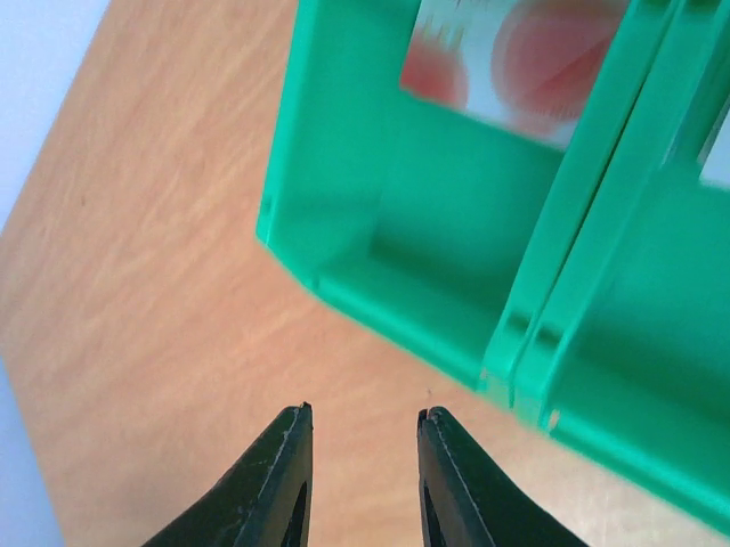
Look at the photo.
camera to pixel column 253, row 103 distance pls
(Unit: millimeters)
about 293 millimetres
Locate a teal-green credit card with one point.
teal-green credit card not found
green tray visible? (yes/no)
yes
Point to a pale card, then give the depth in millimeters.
column 514, row 51, 181 millimetres
